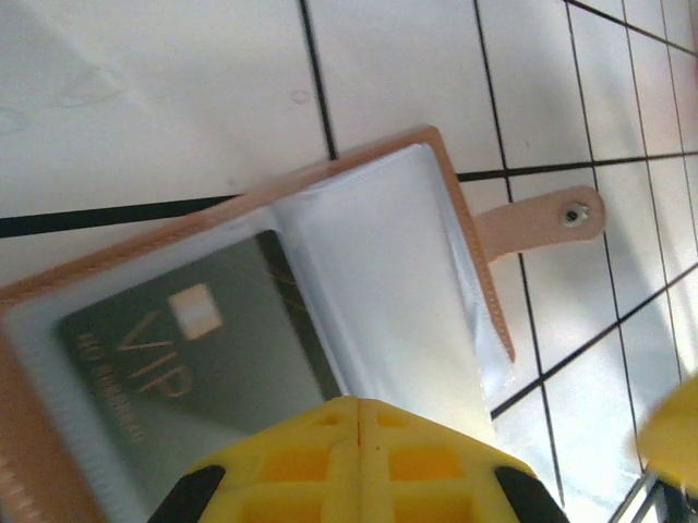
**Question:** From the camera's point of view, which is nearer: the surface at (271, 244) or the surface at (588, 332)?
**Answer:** the surface at (271, 244)

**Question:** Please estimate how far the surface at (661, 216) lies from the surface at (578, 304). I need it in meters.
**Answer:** approximately 0.166 m

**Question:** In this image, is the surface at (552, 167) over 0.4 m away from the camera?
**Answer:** no

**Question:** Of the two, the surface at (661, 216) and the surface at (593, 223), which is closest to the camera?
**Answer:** the surface at (593, 223)

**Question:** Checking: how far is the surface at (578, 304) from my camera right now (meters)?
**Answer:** approximately 0.235 m

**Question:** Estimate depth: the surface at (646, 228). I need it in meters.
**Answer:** approximately 0.309 m

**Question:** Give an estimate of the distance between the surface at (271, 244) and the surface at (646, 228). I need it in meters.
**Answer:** approximately 0.308 m

